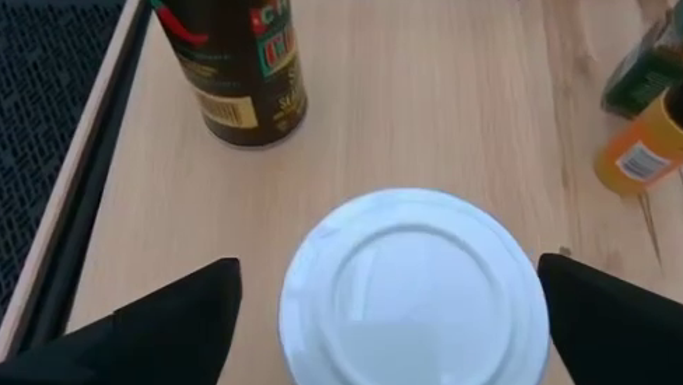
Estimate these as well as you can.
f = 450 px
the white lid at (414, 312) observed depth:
7.3 centimetres
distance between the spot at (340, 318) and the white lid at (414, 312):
1.2 centimetres
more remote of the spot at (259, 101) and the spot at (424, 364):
The spot at (259, 101)
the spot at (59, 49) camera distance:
59.2 centimetres
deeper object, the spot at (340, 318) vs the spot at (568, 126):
The spot at (568, 126)
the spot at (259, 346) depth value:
17.2 centimetres
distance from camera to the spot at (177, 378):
7.6 centimetres
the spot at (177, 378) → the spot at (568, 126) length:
39.6 centimetres
